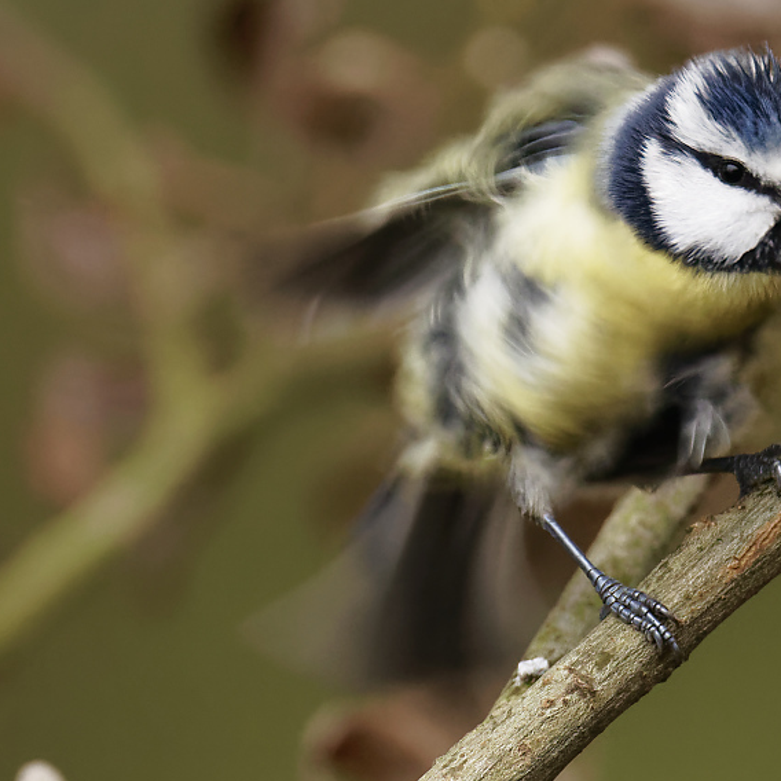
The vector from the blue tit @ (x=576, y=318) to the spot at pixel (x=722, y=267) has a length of 0.8 inches.
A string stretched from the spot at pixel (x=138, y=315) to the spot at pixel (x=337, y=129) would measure 2.2 inches.
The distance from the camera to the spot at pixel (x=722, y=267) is 9.8 inches.
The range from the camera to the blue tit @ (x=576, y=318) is 9.8 inches.
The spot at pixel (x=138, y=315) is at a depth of 13.3 inches.
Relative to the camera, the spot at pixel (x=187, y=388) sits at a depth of 13.0 inches.
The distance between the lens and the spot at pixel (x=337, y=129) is 12.4 inches.
